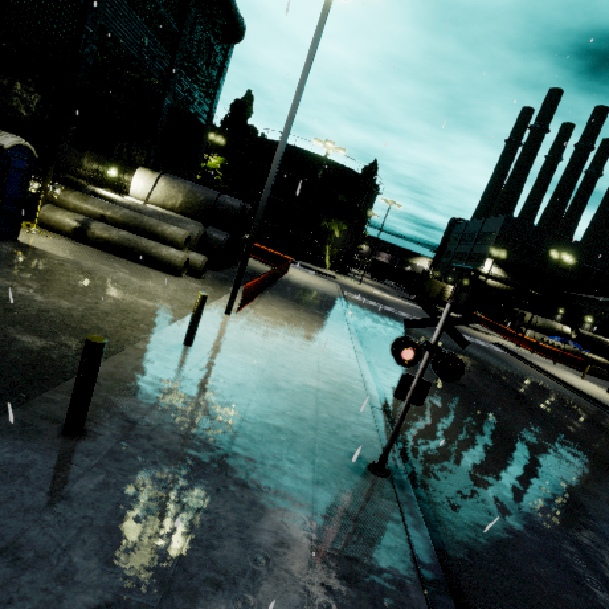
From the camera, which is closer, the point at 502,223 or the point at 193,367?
the point at 193,367

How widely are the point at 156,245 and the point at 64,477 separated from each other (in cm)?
1348

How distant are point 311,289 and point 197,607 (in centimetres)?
2436

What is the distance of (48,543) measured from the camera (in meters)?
3.38

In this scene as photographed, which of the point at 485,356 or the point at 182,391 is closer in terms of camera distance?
the point at 182,391

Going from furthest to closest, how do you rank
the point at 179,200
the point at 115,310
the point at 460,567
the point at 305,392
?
the point at 179,200
the point at 115,310
the point at 305,392
the point at 460,567

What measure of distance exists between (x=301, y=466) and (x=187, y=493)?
72.7 inches

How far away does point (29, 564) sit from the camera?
3154 millimetres

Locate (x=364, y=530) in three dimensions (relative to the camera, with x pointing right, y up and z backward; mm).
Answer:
(731, -2749, -4974)

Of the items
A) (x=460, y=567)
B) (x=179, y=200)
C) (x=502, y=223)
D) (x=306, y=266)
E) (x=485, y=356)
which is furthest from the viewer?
(x=502, y=223)

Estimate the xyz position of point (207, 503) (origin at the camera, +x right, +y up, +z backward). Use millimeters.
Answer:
(-1058, -2178, -4489)

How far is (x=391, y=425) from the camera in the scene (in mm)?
9251

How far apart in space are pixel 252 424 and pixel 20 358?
3.67m

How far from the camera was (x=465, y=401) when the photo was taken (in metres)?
14.0

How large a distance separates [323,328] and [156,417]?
10.7 m

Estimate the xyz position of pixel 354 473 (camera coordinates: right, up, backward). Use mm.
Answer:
(749, -2557, -6231)

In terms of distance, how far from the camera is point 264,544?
4.18 meters

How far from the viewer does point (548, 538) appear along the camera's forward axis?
6.90 metres

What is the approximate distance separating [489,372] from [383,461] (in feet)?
56.9

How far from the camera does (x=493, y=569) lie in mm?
5519

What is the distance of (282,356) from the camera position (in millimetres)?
10760

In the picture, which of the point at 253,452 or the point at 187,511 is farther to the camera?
the point at 253,452

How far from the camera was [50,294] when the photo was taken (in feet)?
31.8
